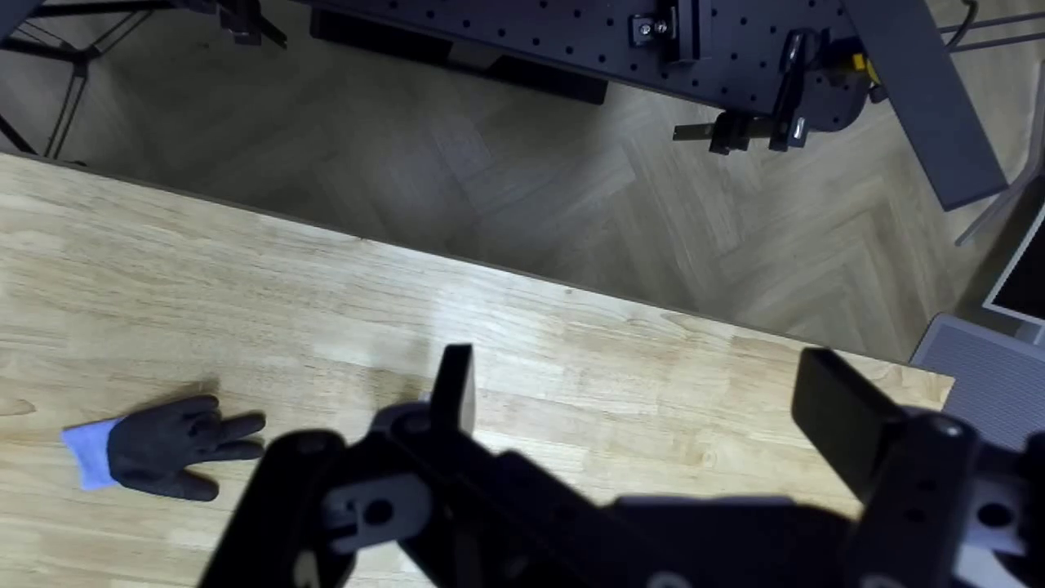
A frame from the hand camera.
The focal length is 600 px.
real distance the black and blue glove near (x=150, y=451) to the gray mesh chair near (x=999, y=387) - 1.71 meters
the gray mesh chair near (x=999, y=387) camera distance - 1.42 meters
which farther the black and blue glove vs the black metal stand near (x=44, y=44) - the black metal stand
